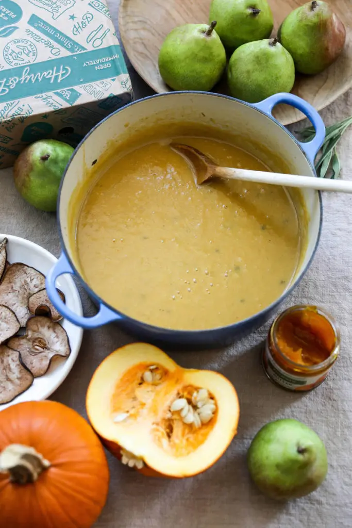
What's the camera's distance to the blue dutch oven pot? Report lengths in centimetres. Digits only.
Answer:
91.1
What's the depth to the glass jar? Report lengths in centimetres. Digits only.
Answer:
85.8
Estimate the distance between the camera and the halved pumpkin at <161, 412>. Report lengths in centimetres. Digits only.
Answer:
82.6
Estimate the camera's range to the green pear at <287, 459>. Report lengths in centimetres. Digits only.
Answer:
78.8
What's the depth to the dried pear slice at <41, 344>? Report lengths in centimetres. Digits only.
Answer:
88.0
